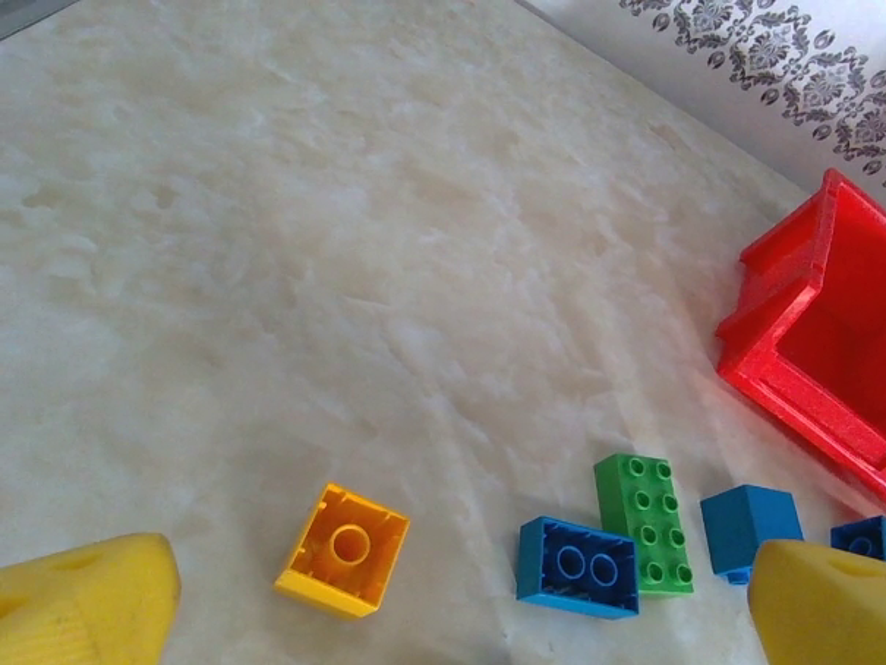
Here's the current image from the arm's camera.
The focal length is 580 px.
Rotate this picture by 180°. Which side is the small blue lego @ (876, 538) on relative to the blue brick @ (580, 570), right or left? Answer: left
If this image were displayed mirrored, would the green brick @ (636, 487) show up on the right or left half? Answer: left
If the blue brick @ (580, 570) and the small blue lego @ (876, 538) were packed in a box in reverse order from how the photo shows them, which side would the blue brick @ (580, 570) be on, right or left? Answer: right
